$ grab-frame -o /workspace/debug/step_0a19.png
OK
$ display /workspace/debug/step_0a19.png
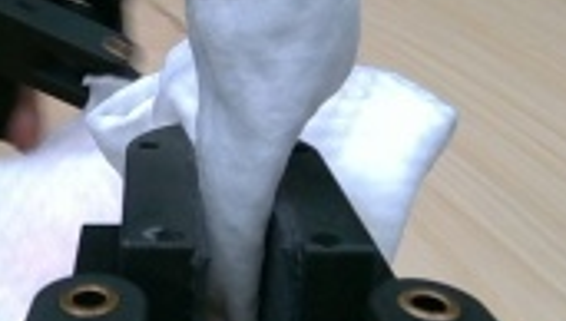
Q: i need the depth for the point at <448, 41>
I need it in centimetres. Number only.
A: 43
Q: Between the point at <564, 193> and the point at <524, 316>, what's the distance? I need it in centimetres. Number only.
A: 8
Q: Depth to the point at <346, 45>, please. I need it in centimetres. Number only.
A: 8
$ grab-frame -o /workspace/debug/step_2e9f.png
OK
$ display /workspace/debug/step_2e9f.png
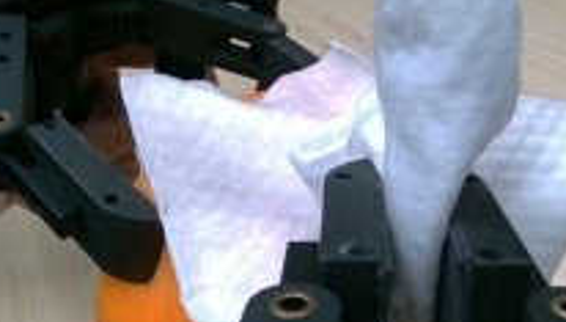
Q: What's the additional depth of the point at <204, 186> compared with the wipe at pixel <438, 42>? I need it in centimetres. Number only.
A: 5
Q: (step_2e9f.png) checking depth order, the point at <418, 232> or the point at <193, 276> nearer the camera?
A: point at <418, 232>
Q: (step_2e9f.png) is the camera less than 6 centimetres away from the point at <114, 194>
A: no
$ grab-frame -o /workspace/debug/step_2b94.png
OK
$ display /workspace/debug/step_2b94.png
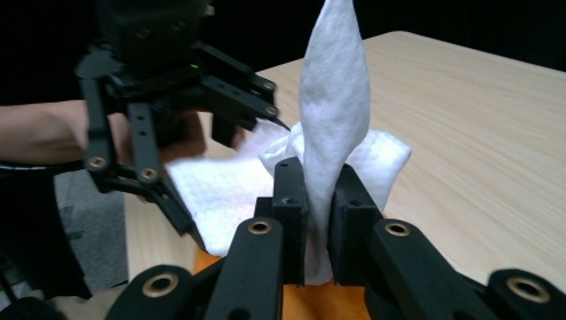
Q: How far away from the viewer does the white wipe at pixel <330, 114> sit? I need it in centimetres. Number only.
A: 8
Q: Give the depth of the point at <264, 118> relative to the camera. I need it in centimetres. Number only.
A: 17
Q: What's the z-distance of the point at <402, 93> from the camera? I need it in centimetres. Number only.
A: 42
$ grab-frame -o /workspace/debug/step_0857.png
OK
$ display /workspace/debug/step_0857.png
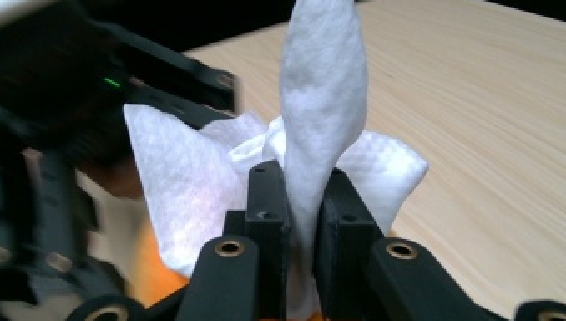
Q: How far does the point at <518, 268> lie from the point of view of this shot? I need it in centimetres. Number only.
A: 23
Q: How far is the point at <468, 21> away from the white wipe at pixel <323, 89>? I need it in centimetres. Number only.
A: 53
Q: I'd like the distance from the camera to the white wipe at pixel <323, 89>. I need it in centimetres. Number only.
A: 8
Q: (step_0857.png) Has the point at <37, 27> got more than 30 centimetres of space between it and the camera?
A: no
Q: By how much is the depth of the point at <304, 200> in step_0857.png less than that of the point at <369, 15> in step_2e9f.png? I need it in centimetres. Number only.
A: 39
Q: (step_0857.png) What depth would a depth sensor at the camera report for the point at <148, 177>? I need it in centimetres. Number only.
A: 11
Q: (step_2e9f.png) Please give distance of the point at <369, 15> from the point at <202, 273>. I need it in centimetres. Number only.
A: 40
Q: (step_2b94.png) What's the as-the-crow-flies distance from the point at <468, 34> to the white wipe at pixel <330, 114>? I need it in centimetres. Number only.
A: 168
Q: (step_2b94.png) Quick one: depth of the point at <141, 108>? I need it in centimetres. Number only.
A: 15
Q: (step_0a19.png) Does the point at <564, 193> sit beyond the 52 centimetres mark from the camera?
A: no
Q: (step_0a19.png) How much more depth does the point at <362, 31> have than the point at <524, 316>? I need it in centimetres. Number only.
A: 15
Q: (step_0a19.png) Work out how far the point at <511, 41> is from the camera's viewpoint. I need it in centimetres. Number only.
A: 44
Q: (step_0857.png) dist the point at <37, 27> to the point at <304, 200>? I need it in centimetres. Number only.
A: 11
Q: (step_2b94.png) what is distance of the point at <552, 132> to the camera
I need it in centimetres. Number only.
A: 32
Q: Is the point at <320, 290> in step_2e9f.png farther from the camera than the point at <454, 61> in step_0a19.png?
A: no
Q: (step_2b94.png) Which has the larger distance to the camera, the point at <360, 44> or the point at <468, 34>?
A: point at <468, 34>
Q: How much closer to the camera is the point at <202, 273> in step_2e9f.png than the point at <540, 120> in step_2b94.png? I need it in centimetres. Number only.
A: 22
